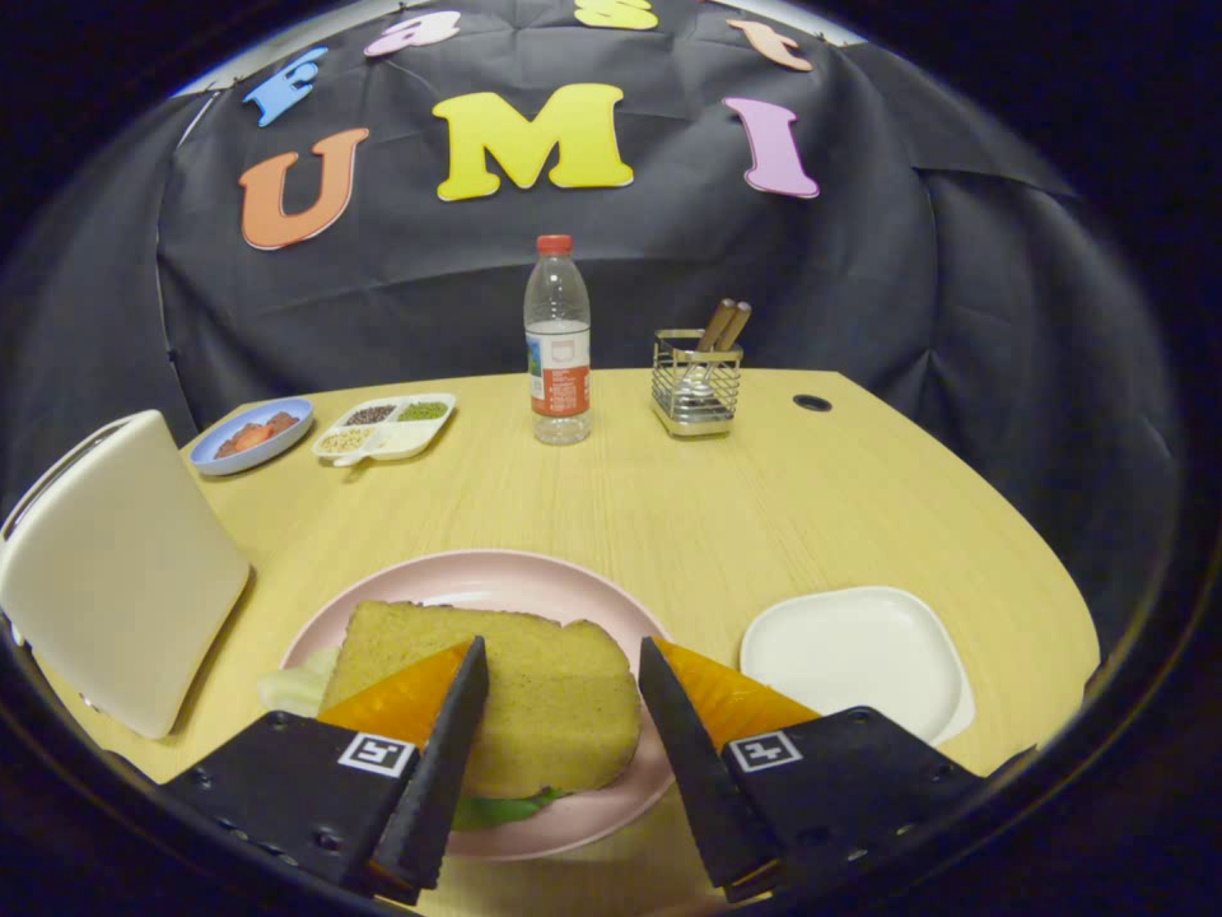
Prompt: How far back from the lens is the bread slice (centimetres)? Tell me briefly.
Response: Roughly 11.0 centimetres.

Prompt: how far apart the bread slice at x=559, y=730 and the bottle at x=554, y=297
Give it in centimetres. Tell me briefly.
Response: Straight line: 36.5 centimetres.

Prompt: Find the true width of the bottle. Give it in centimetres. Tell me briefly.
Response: I'd estimate 5.8 centimetres.

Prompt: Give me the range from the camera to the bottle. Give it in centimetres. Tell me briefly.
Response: Roughly 34.4 centimetres from the viewpoint.

